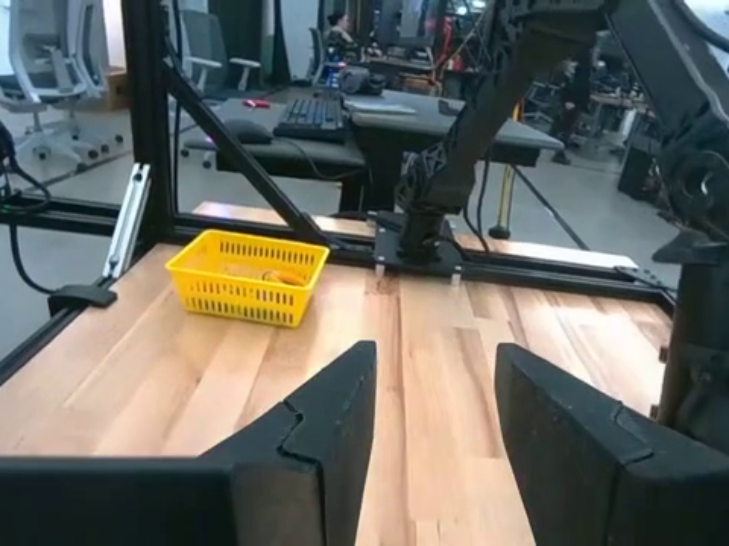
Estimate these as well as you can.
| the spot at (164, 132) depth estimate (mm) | 632 |
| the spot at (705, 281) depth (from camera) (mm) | 273 |
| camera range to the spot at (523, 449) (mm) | 86 |
